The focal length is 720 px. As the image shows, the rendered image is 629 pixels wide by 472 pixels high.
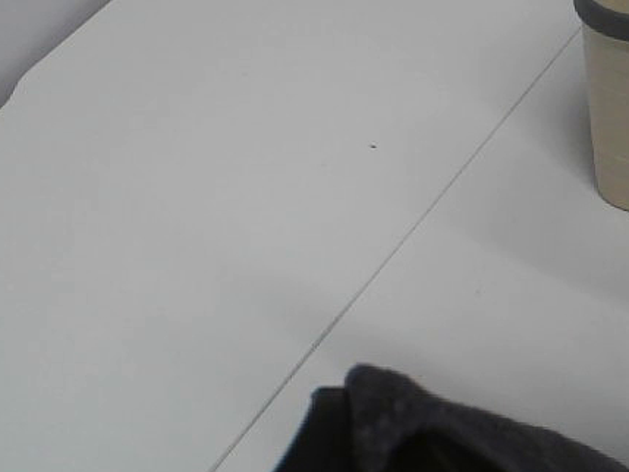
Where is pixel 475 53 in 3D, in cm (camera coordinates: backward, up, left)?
(-73.7, 18.6, -16.5)

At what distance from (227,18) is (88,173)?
0.843 feet

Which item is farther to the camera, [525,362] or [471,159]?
[471,159]

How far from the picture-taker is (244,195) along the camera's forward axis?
0.720 metres

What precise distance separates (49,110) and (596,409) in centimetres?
70.0

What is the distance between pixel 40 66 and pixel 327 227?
501 mm

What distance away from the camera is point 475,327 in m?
0.566

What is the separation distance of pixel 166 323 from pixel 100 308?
7.5cm

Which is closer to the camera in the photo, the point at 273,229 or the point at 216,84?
the point at 273,229

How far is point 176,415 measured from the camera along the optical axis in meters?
0.601

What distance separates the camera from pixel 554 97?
67.3 centimetres

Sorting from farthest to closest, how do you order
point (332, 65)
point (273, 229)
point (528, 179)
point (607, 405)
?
point (332, 65), point (273, 229), point (528, 179), point (607, 405)

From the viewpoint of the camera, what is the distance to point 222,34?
879 mm

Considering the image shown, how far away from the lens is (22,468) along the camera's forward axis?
617 millimetres

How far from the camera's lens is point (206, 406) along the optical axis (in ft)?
1.962

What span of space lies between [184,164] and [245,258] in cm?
15.4

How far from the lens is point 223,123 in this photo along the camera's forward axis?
0.788 m

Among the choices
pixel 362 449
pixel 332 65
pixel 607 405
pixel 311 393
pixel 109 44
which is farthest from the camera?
pixel 109 44

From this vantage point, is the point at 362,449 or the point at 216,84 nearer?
the point at 362,449

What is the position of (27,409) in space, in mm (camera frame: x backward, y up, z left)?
(-650, -152, 251)

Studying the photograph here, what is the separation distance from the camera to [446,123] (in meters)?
0.695

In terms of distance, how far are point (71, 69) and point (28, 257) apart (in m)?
0.284

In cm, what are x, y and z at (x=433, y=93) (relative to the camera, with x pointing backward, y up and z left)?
(-72.3, 14.3, -11.9)
